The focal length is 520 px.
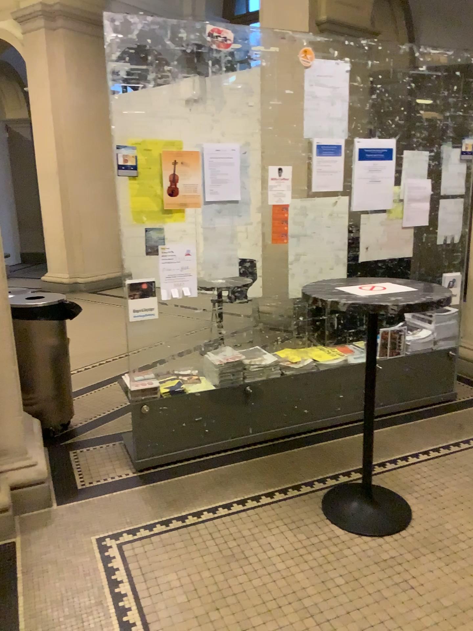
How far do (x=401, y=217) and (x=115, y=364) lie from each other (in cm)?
281

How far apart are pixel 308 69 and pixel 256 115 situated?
0.42 m

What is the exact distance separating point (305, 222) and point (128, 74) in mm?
1270

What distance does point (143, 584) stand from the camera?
6.96ft

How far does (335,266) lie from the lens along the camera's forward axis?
130 inches

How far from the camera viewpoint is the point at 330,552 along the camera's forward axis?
229cm

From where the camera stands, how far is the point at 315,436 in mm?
3355

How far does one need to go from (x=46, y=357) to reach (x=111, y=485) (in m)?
0.98

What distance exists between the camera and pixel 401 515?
8.25 ft

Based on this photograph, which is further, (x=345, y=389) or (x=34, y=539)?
(x=345, y=389)

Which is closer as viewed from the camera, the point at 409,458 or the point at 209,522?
the point at 209,522

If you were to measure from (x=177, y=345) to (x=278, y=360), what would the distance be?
70 cm

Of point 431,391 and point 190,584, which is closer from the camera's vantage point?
point 190,584

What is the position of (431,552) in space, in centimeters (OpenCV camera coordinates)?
(86, 106, 228)

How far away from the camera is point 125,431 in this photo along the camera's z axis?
10.9ft

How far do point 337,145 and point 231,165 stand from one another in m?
0.70

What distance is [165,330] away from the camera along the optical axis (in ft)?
9.58

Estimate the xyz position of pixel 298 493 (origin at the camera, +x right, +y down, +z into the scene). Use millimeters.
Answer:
(329, 967, 2740)

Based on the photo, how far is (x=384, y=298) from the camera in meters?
2.18

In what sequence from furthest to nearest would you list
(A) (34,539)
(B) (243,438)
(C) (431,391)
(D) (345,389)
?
(C) (431,391)
(D) (345,389)
(B) (243,438)
(A) (34,539)

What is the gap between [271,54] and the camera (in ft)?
9.36

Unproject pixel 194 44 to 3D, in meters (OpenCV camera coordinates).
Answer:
(-0.21, -1.35, 2.66)

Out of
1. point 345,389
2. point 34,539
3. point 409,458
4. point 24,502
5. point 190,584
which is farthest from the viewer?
point 345,389
